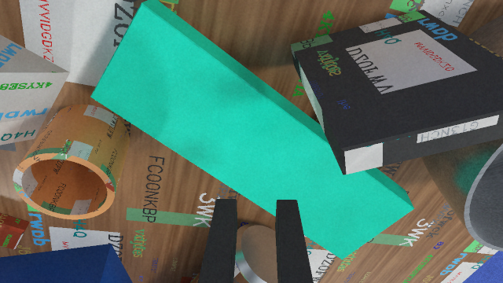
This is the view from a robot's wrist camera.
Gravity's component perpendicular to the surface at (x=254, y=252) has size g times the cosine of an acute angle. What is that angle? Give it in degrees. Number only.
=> 90
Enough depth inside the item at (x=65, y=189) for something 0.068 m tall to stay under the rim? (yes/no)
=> No
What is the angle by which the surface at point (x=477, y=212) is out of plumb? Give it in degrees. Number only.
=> 2
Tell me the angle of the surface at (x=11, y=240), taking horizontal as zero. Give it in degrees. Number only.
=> 0
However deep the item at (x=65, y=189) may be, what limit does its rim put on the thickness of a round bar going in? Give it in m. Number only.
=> 0.036
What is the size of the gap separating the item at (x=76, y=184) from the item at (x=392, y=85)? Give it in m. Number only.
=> 0.095
